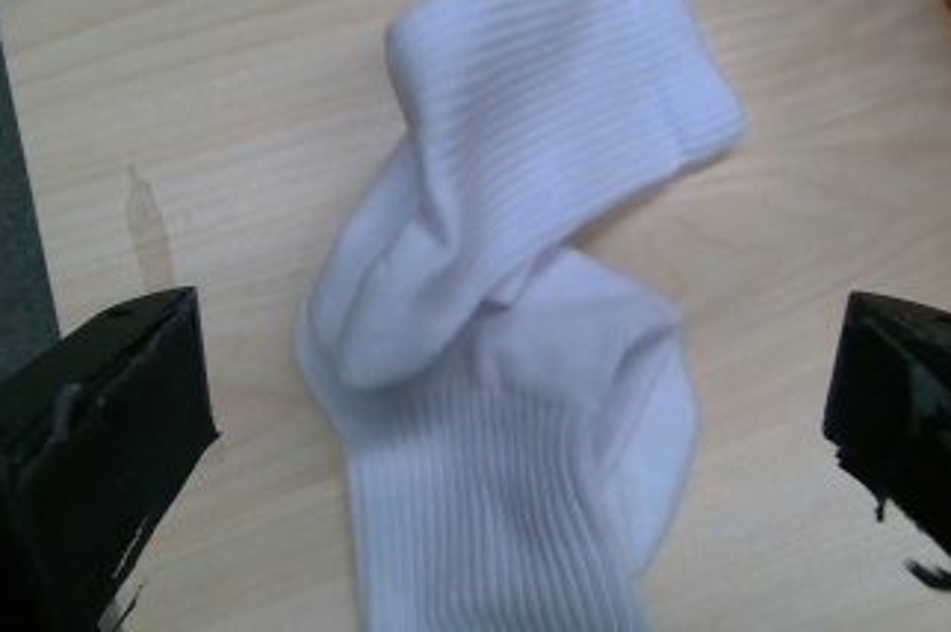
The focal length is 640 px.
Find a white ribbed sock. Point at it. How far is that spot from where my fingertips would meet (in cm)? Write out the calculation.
Where the fingertips would meet: pixel (512, 320), depth ≈ 11.4 cm
White ribbed sock: pixel (512, 323), depth ≈ 16.6 cm
Forward = object depth − fingertip depth = 16.6 − 11.4 = 5.2 cm
Right of the fingertips ≈ 0.4 cm
Down from the fingertips ≈ 0.4 cm
Straight-line distance = √(forward² + right² + down²) = √(5.2² + 0.4² + 0.4²) = 5.2 cm
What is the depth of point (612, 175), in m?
0.178
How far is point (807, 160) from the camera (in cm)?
19.5
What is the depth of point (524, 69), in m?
0.161
